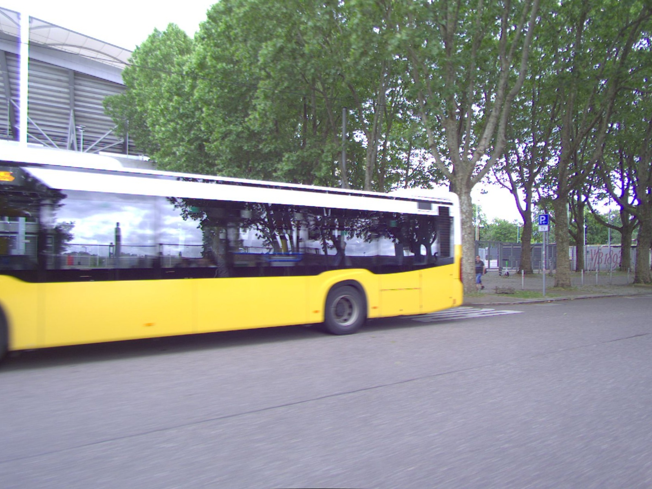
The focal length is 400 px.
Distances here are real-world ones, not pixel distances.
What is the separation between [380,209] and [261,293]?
3256mm

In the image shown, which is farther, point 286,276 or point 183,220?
point 183,220

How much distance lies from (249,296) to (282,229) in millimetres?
1799

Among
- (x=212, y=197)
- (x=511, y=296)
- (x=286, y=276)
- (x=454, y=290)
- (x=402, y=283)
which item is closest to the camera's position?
(x=212, y=197)

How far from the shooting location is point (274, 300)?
23.8 feet

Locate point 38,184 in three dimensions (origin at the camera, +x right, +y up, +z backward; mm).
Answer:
(-4042, 808, -5585)

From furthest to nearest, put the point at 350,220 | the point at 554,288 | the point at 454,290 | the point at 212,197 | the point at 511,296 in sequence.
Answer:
1. the point at 554,288
2. the point at 511,296
3. the point at 350,220
4. the point at 454,290
5. the point at 212,197

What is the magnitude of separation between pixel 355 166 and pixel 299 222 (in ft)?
82.2

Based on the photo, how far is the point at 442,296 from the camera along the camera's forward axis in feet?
30.7

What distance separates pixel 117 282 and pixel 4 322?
1.40 m

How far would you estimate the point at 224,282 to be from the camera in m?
6.79

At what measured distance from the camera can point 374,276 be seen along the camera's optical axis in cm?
839

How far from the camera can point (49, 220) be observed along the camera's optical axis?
5659 millimetres

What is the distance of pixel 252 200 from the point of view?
717 centimetres

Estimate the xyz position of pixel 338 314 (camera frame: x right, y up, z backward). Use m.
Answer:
(0.26, -1.39, -8.24)

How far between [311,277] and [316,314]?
68 cm

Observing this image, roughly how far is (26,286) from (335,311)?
5.09 m

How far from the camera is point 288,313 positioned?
7324 millimetres

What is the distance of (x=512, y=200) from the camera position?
95.2ft

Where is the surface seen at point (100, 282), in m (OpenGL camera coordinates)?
(-3.33, -0.54, -5.87)

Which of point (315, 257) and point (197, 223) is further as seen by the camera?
point (197, 223)

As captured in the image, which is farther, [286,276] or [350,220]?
[350,220]

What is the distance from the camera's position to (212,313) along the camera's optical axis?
6679 millimetres
